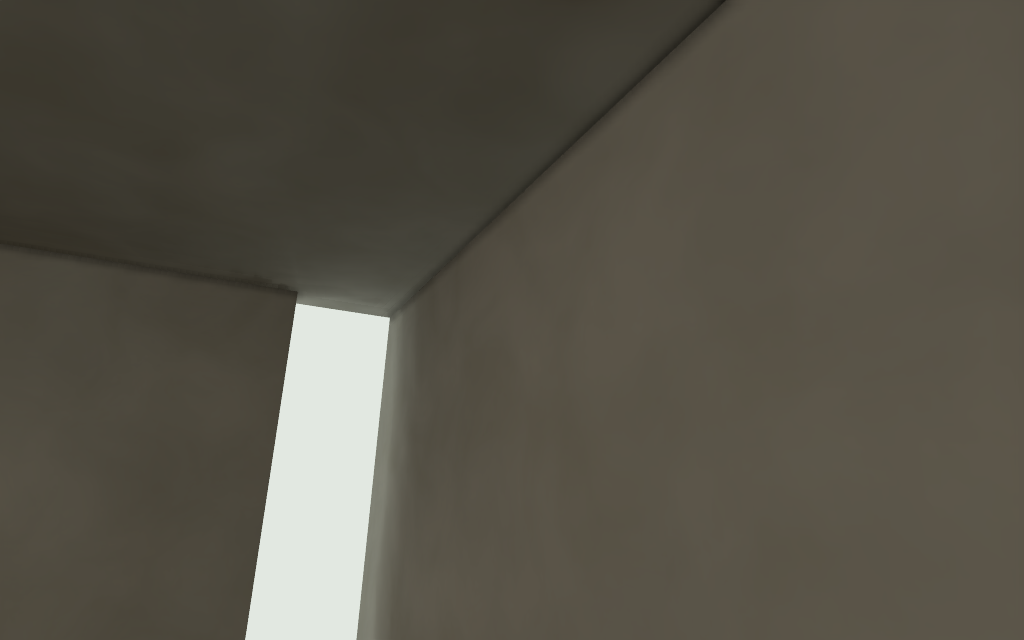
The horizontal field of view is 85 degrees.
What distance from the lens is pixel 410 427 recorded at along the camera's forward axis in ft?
6.961

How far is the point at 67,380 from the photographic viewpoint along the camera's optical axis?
6.556ft

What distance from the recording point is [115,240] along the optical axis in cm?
192.8

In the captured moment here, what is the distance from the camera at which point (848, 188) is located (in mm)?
626

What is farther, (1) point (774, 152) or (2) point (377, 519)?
(2) point (377, 519)

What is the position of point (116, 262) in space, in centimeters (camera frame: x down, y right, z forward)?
(-22.1, -152.2, 214.4)

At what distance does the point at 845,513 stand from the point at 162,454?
2243 mm

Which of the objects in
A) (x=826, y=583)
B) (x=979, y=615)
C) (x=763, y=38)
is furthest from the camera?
(x=763, y=38)

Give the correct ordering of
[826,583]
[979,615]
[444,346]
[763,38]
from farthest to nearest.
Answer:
[444,346] → [763,38] → [826,583] → [979,615]

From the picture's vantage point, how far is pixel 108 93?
1.146 meters

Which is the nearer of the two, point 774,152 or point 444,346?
point 774,152

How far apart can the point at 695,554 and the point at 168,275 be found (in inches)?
87.81

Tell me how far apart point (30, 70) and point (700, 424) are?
1.394 m

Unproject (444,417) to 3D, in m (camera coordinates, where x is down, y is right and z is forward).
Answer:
(0.311, -0.215, 1.777)

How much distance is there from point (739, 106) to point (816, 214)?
0.764ft

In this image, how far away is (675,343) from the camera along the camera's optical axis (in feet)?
2.778

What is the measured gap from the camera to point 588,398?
104.1 cm

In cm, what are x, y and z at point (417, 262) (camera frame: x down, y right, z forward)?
(-20.8, -34.1, 201.0)

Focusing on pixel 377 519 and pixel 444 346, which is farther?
pixel 377 519

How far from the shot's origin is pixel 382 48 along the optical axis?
0.991 m

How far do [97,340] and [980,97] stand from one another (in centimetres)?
252.0

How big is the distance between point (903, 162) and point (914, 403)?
247 mm

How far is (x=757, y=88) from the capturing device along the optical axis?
0.774m
